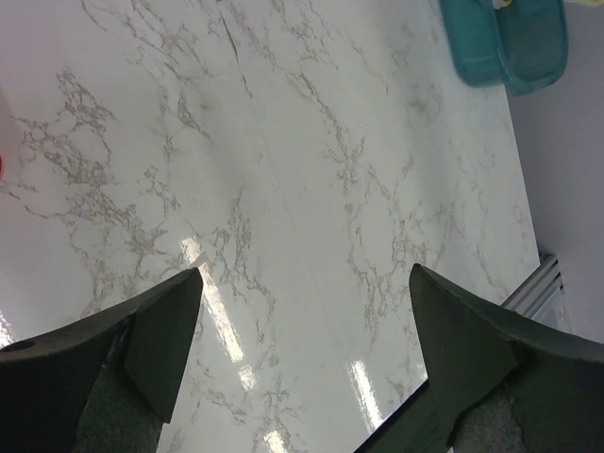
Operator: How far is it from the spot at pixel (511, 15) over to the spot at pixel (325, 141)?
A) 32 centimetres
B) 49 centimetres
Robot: B)
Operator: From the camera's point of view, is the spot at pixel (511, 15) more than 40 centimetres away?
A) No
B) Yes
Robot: B)
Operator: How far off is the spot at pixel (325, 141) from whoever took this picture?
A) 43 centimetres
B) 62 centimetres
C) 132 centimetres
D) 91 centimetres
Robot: A)
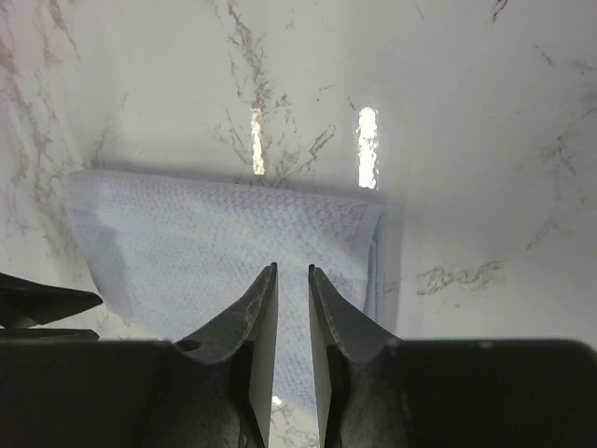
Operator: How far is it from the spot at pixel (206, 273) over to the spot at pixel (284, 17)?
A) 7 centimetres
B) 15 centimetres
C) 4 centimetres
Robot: B)
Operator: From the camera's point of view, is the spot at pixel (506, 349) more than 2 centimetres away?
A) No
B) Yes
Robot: B)
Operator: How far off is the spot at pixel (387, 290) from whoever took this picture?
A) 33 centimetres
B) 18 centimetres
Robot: B)
